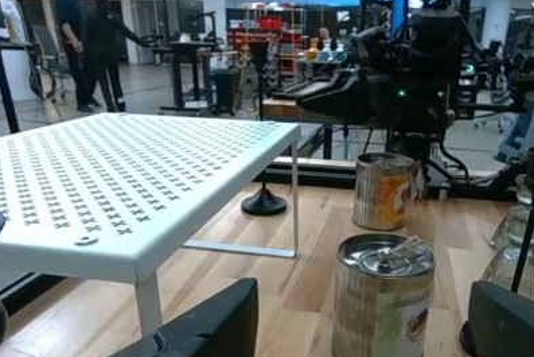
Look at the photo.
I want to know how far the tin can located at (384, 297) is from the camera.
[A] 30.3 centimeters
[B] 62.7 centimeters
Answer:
A
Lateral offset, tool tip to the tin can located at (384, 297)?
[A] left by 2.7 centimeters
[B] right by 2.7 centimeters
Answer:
B
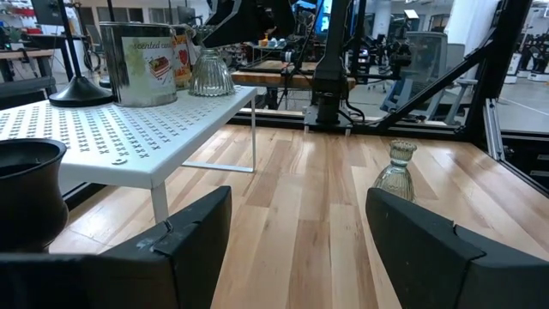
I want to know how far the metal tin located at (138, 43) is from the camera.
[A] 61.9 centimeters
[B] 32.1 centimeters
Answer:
B
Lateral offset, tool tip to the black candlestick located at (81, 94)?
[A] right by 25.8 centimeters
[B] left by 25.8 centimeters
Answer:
B
